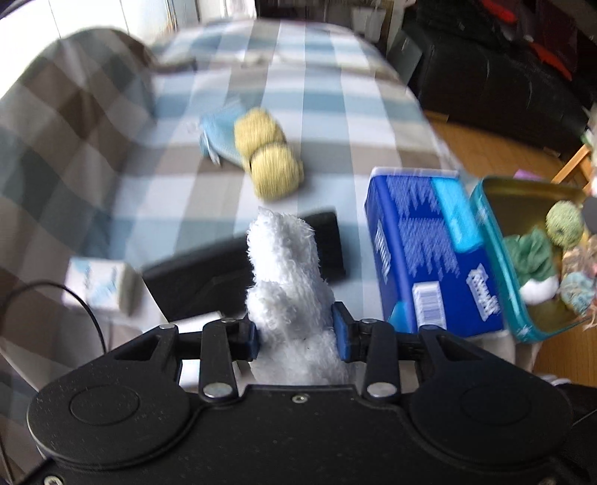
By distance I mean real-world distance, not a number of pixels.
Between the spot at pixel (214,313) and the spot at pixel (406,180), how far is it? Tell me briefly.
Around 199 mm, point to point.
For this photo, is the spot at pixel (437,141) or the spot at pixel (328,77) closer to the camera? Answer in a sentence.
That would be the spot at pixel (437,141).
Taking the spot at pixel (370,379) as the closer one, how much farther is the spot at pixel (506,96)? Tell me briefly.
Estimated 684 mm.
